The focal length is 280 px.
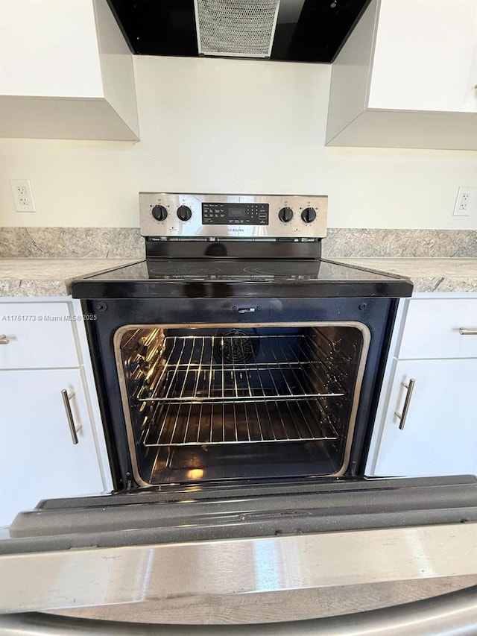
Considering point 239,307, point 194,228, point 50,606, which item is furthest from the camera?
point 194,228

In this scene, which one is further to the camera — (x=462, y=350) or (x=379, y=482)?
(x=462, y=350)

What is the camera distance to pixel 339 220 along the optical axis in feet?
4.18

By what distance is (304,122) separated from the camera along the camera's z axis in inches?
46.5

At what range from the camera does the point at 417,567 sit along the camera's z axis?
312mm

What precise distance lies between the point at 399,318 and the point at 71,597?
2.64 feet

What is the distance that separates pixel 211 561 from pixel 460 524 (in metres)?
0.31

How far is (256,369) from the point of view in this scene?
1.08 metres

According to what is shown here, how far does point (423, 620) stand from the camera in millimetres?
304

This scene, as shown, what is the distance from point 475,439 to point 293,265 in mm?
809

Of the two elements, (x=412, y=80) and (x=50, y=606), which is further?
(x=412, y=80)

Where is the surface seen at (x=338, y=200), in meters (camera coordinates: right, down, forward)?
(0.45, -0.53, 1.26)

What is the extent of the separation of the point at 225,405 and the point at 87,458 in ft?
1.54

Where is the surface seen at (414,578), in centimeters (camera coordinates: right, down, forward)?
(19, 29, 31)

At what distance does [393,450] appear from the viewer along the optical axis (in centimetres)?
87

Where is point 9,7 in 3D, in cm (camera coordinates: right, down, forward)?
(-60, -81, 73)

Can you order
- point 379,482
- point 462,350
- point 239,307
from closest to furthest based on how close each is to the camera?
1. point 379,482
2. point 239,307
3. point 462,350

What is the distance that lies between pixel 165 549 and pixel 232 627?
106 mm

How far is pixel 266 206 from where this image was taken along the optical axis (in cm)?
110

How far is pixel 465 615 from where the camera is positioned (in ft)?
1.02

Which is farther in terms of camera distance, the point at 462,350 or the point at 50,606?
the point at 462,350

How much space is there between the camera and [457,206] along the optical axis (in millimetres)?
1284

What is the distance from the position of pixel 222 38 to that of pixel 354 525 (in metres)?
1.41
